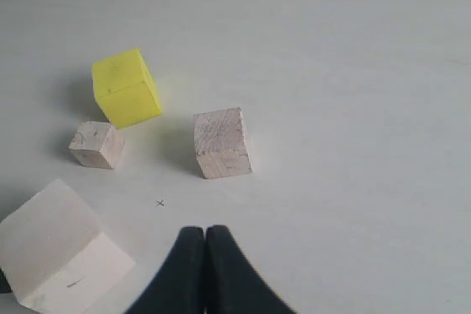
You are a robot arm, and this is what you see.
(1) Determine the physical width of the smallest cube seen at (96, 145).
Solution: approximately 5.3 cm
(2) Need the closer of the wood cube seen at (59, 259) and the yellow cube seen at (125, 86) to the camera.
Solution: the wood cube
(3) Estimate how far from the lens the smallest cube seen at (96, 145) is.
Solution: approximately 45.3 cm
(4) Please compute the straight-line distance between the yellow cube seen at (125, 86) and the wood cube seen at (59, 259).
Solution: approximately 20.1 cm
